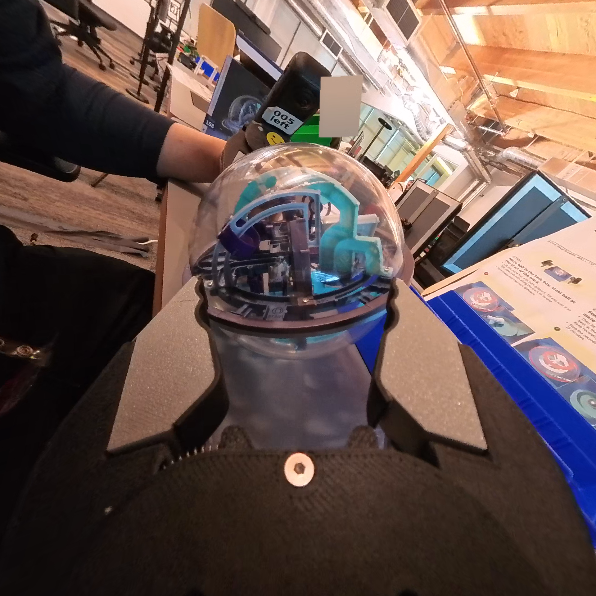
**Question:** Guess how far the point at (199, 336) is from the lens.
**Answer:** Roughly 88 mm from the viewpoint.

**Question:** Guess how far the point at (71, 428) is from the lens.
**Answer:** Roughly 60 mm from the viewpoint.

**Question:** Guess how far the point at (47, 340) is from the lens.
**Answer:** Roughly 262 mm from the viewpoint.

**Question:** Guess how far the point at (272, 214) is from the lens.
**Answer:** Roughly 139 mm from the viewpoint.

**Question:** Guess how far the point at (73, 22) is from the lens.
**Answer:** Roughly 3111 mm from the viewpoint.

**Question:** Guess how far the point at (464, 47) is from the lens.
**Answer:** Roughly 3706 mm from the viewpoint.

